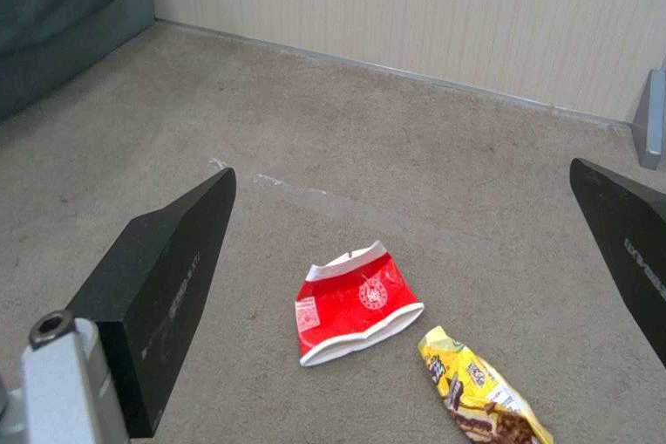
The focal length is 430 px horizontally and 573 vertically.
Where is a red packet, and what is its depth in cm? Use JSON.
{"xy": [355, 301], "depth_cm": 56.8}
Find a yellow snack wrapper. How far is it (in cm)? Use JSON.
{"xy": [491, 413], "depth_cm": 48.2}
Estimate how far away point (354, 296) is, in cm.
57.4
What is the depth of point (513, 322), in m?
0.593
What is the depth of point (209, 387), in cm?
49.0
